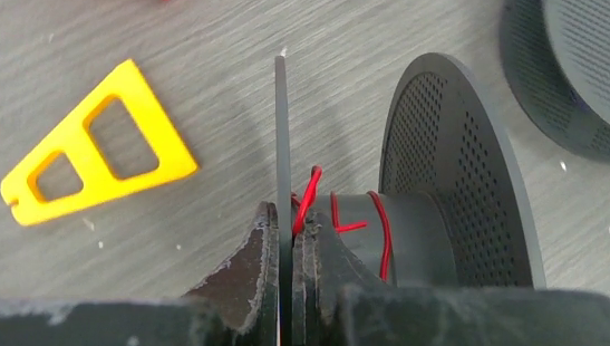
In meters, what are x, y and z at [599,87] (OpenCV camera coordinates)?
(0.199, -0.058, 0.321)

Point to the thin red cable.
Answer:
[386,236]

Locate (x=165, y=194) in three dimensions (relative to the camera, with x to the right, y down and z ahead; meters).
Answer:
(-0.103, 0.016, 0.357)

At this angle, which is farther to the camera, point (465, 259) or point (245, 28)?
point (245, 28)

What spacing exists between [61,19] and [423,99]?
11.82 inches

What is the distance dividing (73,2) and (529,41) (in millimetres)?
365

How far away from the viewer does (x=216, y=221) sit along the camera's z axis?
35.8cm

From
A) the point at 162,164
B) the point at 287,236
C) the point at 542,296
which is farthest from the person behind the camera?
the point at 162,164

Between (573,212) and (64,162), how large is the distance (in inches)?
15.43

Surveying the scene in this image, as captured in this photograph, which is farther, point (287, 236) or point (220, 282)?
point (287, 236)

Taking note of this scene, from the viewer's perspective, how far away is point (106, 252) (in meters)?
0.349

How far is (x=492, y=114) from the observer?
0.151 metres

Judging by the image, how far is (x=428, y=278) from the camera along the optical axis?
0.169 meters

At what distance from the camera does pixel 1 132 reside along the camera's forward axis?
0.351 meters

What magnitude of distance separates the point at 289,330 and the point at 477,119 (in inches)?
3.74

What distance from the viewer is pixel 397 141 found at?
227mm

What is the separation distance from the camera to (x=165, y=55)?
0.366 metres

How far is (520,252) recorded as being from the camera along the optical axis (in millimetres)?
136
